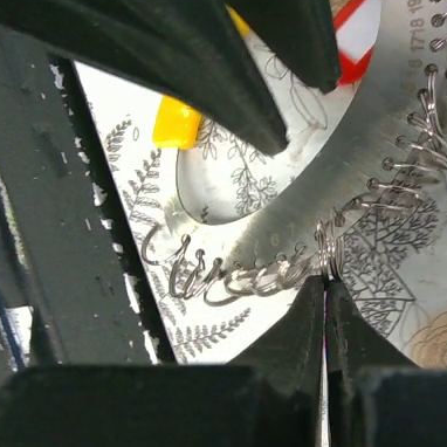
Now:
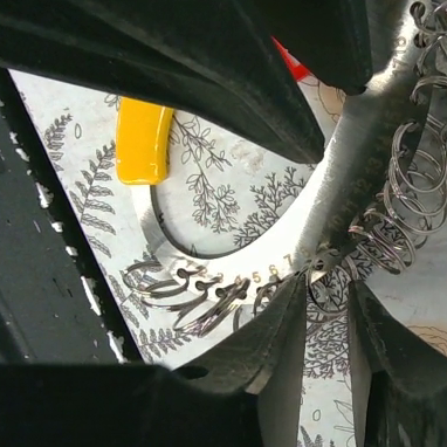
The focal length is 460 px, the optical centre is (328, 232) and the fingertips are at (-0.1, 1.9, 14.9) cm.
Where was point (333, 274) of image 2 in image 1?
[368, 260]
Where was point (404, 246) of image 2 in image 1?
[436, 229]
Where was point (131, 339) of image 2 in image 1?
[166, 340]
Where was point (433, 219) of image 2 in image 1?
out of view
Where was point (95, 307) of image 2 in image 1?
[134, 305]
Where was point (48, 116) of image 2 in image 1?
[111, 122]
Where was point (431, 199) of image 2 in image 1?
out of view
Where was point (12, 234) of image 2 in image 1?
[64, 233]
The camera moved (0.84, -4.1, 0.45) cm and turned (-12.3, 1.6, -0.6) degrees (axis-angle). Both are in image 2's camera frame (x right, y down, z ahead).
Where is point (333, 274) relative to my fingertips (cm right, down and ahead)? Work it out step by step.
In image 1: (368, 260)
Lens distortion: small
With the camera's turn undone = (368, 260) rotated by (12.3, -1.6, 0.6) degrees = (356, 161)
Parallax in y = 161 - 274 = -113 px
Pixels from centre = 161 - 232 = -71 px
Depth = (focal length · move down - pixels from centre · move ahead) / parallax = (460 · (-4.1) - (-71) · 0.45) / (-113) = (-1886 - (-31.95)) / (-113) = -1854.05 / (-113) = 16.4 cm
Right of the camera = (x - centre x) · depth / focal length = (333 - 328) · 16.4 / 460 = 0.2 cm
Down from the camera = (y - centre y) · depth / focal length = (274 - 232) · 16.4 / 460 = 1.5 cm
Offset = (right, down, depth) - fingertips = (0.2, 1.5, 16.4) - (-0.1, 1.9, 14.9) = (0.3, -0.4, 1.5) cm
Between the fingers? maybe
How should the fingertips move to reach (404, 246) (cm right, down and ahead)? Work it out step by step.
In image 1: (436, 229)
Lens distortion: small
With the camera's turn undone = (436, 229) rotated by (12.3, -1.6, 0.6) degrees = (426, 130)
Parallax in y = 130 - 246 = -116 px
Pixels from centre = 130 - 232 = -102 px
Depth = (focal length · move down - pixels from centre · move ahead) / parallax = (460 · (-4.1) - (-102) · 0.45) / (-116) = (-1886 - (-45.9)) / (-116) = -1840.1 / (-116) = 15.9 cm
Right of the camera = (x - centre x) · depth / focal length = (404 - 328) · 15.9 / 460 = 2.6 cm
Down from the camera = (y - centre y) · depth / focal length = (246 - 232) · 15.9 / 460 = 0.5 cm
Offset = (right, down, depth) - fingertips = (2.6, 0.5, 15.9) - (-0.1, 1.9, 14.9) = (2.7, -1.4, 1.0) cm
Between the fingers? no
